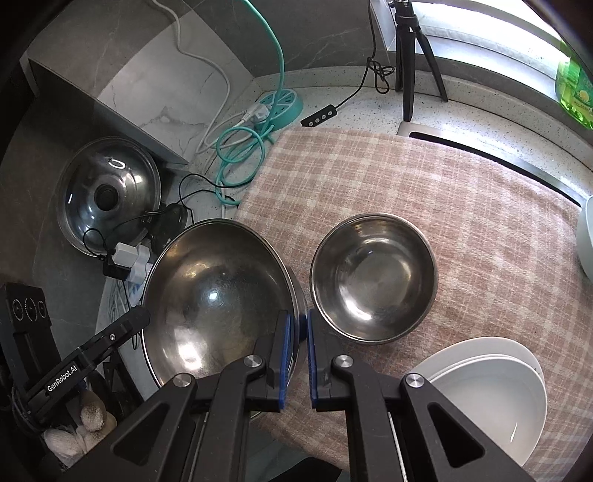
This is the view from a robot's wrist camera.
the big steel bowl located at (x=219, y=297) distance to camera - 17.7 centimeters
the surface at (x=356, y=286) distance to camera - 22.3 centimeters
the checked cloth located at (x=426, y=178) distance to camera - 23.3 centimeters
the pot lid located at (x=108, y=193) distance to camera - 36.9 centimeters
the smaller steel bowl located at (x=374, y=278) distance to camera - 21.6 centimeters
